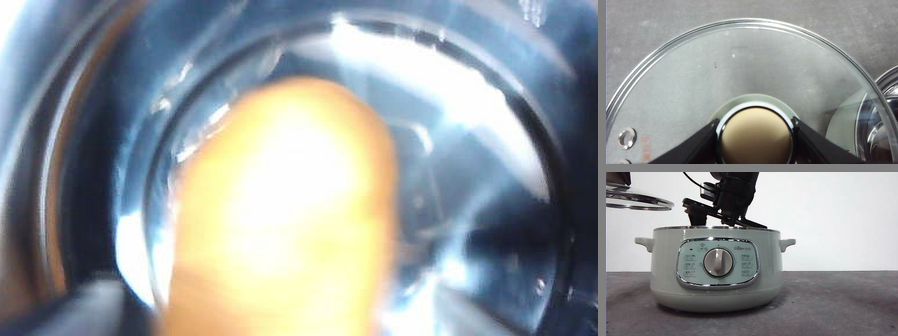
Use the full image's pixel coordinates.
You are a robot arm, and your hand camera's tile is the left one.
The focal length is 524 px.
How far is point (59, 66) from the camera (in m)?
0.135
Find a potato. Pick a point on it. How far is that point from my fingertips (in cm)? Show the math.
Where the fingertips would meet: at (278, 286), depth ≈ 13.4 cm
Potato: at (277, 257), depth ≈ 11.4 cm
Ahead = object depth − fingertip depth = 11.4 − 13.4 = -2.0 cm
Right of the fingertips ≈ 0.0 cm
Down from the fingertips ≈ -1.0 cm
Straight-line distance = √(ahead² + right² + down²) = √((-2.0)² + 0.0² + (-1.0)²) = 2.2 cm
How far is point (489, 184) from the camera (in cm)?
16.9
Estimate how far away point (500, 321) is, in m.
0.107
